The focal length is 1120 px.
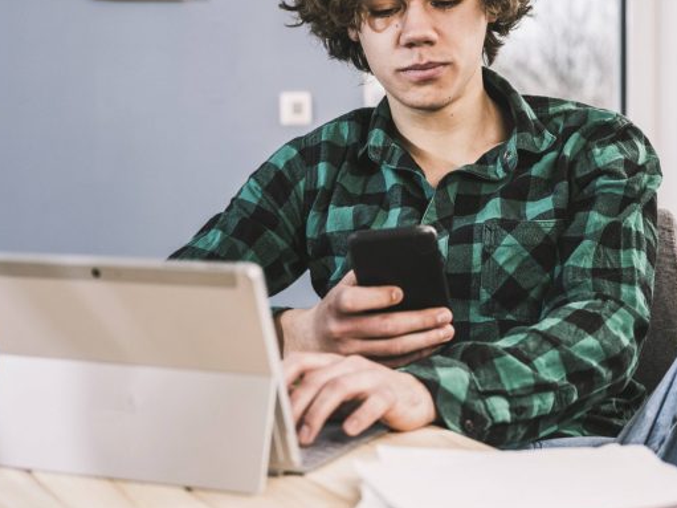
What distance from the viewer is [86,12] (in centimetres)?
298

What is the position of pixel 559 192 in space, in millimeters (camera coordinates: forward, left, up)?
(1432, -285, 79)

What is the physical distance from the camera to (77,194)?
2.99m

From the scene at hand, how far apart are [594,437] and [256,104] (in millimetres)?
1999

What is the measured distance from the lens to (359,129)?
158cm

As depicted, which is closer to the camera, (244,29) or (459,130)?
(459,130)

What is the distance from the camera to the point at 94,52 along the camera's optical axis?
2.99m

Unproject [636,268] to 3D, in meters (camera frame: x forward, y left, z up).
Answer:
(1.30, -0.35, -0.02)

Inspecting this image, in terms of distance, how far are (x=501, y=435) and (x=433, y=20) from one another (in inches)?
25.9

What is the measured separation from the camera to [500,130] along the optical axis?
1.56 m

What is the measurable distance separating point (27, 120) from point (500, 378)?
2.16 m

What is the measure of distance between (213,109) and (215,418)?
93.7 inches

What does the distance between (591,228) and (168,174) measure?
1.89 metres

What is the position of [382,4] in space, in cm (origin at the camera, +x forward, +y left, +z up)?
(153, -6, 34)

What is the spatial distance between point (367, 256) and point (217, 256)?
21.3 inches

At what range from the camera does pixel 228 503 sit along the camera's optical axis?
2.49 feet

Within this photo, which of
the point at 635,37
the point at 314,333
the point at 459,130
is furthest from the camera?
the point at 635,37

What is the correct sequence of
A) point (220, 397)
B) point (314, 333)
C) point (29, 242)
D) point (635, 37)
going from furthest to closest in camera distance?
point (635, 37) > point (29, 242) > point (314, 333) > point (220, 397)

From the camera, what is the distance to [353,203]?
153cm

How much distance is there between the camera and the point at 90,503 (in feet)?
2.52

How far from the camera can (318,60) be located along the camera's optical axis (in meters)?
3.18

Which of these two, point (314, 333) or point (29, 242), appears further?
point (29, 242)

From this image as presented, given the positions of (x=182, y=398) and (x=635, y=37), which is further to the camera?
(x=635, y=37)
